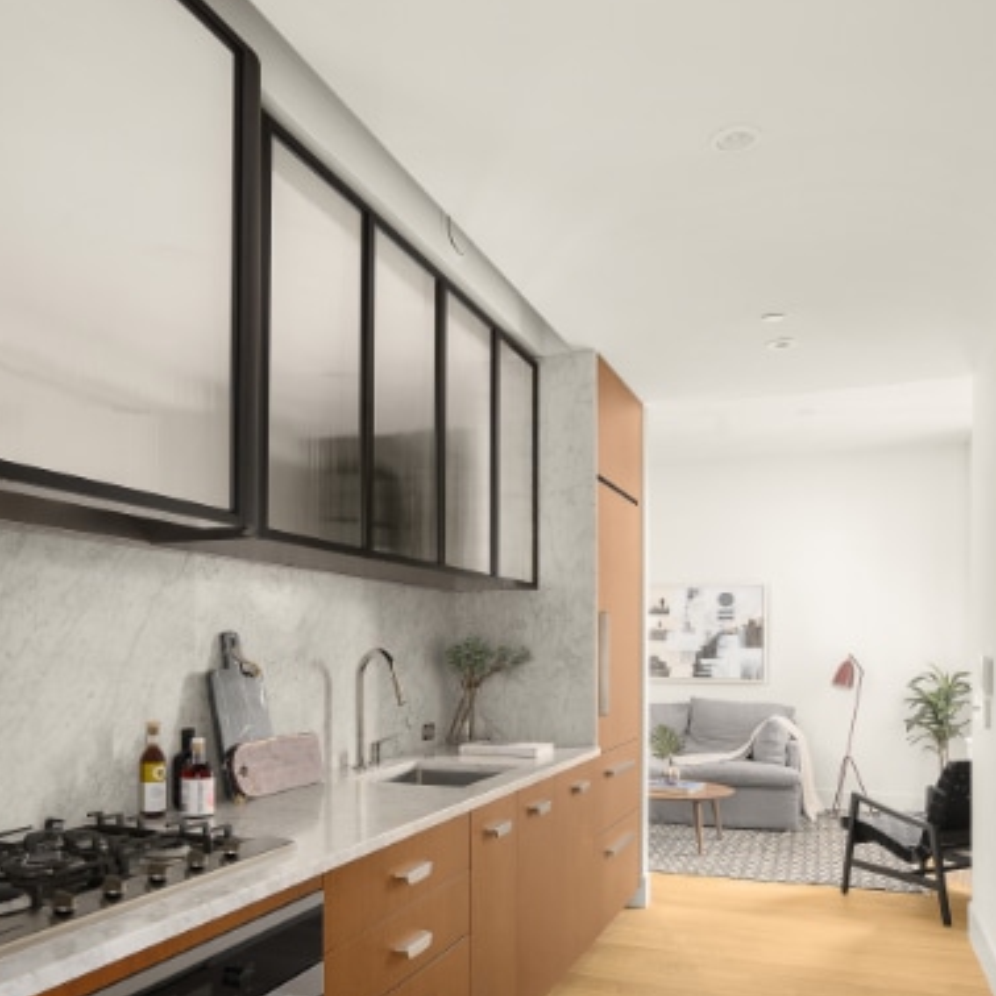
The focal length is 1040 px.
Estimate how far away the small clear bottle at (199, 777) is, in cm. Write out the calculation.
Opposite edges: (197, 735), (197, 820)
Real span ~ 19.4 cm
Span in the image = 820 - 735 = 85 px
Distance = focal length * real span / span in the image = 1040 * 19.4 / 85 = 237.4 cm
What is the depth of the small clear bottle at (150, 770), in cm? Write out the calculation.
Opposite edges: (153, 722), (152, 819)
Real span ~ 22.2 cm
Span in the image = sqrt((153 - 152)**2 + (819 - 722)**2) = 97 px
Distance = focal length * real span / span in the image = 1040 * 22.2 / 97 = 238.0 cm
